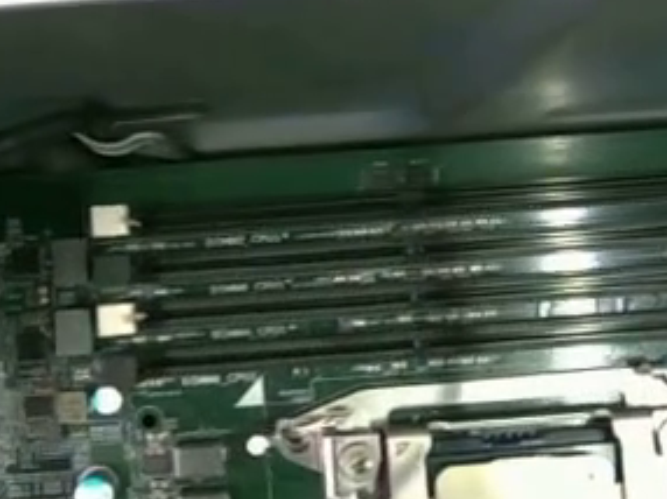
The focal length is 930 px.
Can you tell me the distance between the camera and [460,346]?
210 mm

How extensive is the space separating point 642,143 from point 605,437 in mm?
66

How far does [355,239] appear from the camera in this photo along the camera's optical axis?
0.683ft

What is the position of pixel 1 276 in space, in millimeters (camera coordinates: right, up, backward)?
(-74, -6, -199)

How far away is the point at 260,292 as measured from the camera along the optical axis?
0.20m

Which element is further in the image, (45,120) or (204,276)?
(204,276)

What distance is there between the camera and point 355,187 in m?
0.21

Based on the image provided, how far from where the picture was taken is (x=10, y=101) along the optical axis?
0.482 ft

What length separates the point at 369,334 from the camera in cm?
20.8

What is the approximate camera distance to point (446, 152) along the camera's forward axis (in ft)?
0.69

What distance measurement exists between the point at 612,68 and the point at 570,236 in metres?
0.06

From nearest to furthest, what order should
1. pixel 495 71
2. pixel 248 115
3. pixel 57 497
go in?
pixel 495 71, pixel 248 115, pixel 57 497

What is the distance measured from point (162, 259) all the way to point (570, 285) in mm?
91

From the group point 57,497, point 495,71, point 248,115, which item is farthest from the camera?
point 57,497

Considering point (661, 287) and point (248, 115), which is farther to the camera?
point (661, 287)

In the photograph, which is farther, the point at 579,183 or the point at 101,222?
the point at 579,183

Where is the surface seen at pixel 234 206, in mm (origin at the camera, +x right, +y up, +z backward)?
(-22, 10, -206)

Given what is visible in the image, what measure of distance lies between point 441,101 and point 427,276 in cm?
4.7

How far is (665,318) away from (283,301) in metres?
0.09

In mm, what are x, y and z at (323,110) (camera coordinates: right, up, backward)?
(-2, 27, -177)

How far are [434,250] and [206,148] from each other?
0.06 m

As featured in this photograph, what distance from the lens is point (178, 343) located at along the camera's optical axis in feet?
0.66

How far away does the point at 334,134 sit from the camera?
0.20 metres
